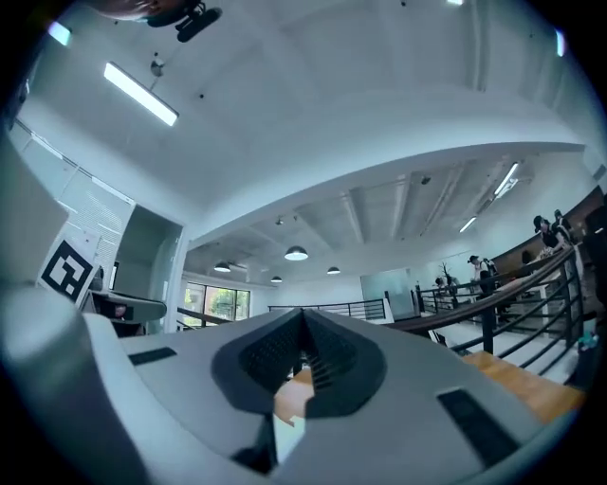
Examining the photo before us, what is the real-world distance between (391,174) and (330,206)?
10.148ft

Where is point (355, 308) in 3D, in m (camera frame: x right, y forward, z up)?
(2.363, 6.039, -3.209)

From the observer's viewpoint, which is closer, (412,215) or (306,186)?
(306,186)

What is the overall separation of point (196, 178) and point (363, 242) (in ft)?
20.91

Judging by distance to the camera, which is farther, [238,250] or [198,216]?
[238,250]

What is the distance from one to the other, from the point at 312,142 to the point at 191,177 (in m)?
2.48

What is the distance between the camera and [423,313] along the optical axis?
4456 mm

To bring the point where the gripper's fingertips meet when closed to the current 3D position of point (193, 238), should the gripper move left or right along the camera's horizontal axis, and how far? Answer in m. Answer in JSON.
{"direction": "left", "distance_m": 1.926}

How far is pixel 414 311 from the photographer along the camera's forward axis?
5212 mm

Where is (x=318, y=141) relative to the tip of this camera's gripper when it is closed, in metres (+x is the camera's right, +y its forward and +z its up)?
(0.175, 1.407, 1.225)

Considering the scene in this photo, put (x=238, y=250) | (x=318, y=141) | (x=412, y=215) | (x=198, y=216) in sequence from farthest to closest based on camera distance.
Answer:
(x=238, y=250) → (x=412, y=215) → (x=198, y=216) → (x=318, y=141)

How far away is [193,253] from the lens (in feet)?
14.51

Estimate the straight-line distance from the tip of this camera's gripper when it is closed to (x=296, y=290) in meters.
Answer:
7.75

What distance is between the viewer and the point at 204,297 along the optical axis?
5.08 metres

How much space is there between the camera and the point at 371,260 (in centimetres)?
632.2

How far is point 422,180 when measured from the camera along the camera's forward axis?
2.10 meters

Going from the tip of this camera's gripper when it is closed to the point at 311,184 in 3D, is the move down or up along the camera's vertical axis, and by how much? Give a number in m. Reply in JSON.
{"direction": "up", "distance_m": 0.565}

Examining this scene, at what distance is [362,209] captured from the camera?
4.29 m

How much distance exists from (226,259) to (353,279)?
18.986ft

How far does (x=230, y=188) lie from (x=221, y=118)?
3.975ft

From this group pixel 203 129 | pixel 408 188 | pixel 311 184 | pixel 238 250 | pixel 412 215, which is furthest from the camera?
pixel 238 250

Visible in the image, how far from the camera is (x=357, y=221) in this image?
4741 mm

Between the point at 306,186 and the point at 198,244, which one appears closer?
the point at 306,186

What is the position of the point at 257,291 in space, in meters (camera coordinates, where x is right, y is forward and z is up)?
(-2.580, 7.435, -2.885)

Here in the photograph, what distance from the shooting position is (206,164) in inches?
93.91

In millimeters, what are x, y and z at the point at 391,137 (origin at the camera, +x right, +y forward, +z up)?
(826, 1063, 965)

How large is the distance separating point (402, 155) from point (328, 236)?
15.804ft
